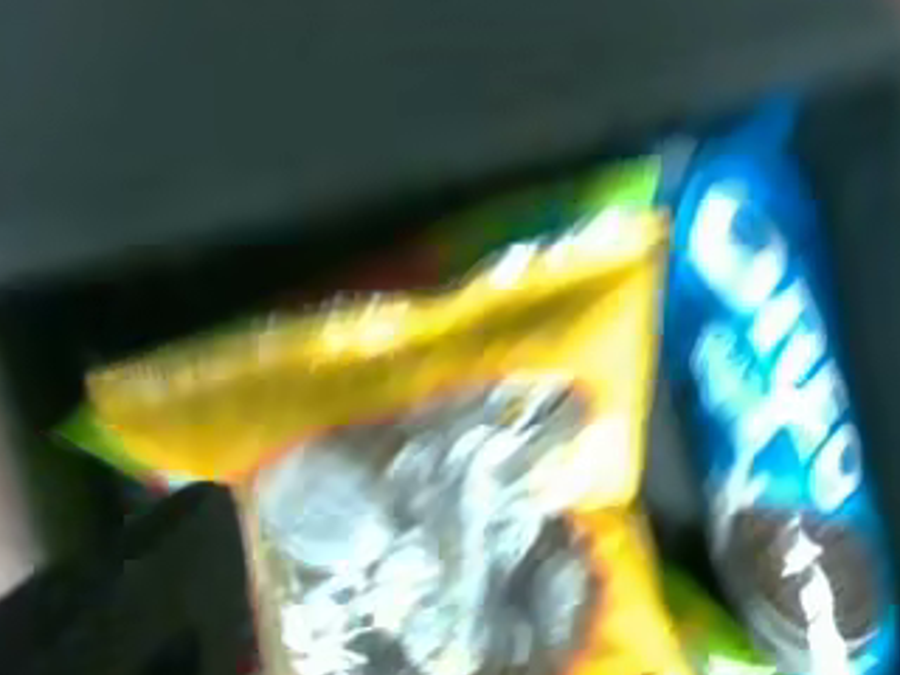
Input: hey, in this photo is the Oreo pack on the left or right side of the yellow packet?
Output: right
Input: Which way, up or down in the image, would the yellow packet have to slide to end up at the Oreo pack?
Output: up
